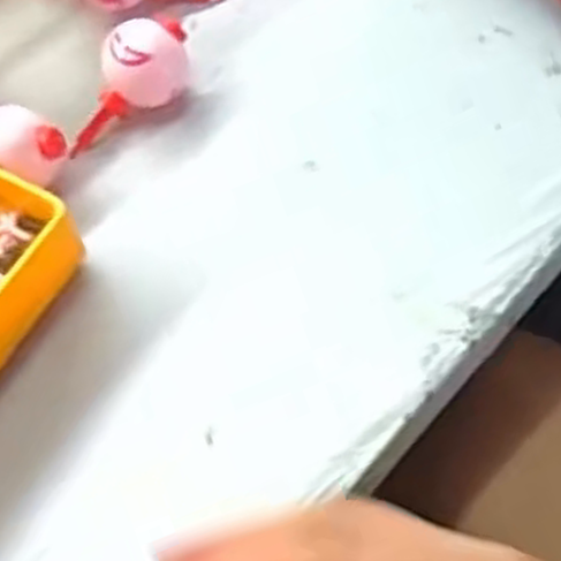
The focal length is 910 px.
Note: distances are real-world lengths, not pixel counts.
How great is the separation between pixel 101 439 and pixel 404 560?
0.15m

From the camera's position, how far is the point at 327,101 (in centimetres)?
39.3

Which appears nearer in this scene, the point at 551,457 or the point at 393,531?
the point at 393,531

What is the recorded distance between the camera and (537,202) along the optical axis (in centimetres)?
36.2

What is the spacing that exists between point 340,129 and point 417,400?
4.86 inches

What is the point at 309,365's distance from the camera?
34.2 centimetres

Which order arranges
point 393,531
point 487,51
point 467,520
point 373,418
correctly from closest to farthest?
point 393,531 → point 373,418 → point 487,51 → point 467,520

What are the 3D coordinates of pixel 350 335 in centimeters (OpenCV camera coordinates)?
(2.7, 2.1, 34.4)

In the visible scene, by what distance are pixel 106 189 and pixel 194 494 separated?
0.442 ft

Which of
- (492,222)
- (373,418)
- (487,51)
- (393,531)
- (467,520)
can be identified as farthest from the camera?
(467,520)

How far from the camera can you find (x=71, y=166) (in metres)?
0.39

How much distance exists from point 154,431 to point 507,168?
0.17m

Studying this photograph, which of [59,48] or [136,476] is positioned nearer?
[136,476]

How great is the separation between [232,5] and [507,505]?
0.27 m

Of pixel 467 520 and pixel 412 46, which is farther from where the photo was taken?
pixel 467 520

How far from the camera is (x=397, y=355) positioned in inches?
13.31

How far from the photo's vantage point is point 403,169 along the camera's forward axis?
0.38m

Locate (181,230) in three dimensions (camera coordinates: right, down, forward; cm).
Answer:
(-4.0, -2.0, 37.4)

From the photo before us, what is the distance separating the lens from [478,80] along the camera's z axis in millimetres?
391

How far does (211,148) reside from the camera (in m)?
0.39

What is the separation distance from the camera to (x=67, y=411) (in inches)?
13.60

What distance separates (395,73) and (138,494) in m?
0.20

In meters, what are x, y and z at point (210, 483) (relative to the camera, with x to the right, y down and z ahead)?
(-0.025, 0.073, 0.329)
